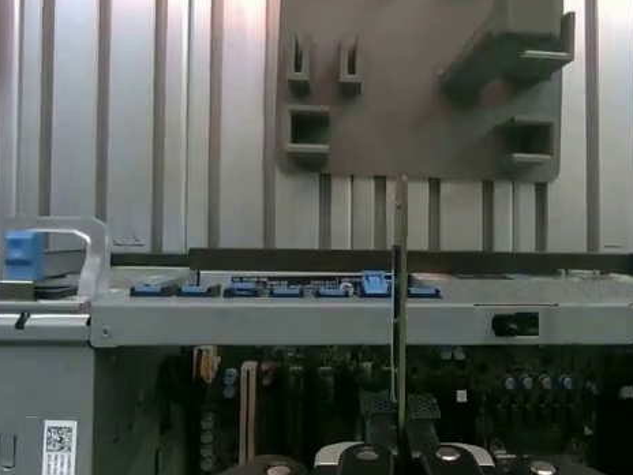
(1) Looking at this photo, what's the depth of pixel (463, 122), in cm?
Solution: Roughly 37.9 centimeters
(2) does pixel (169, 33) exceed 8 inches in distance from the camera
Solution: Yes
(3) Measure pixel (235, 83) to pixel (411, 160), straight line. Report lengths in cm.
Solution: Roughly 13.7 centimeters
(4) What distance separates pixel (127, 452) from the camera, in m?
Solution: Roughly 0.271 meters
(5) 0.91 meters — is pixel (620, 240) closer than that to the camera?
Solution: Yes
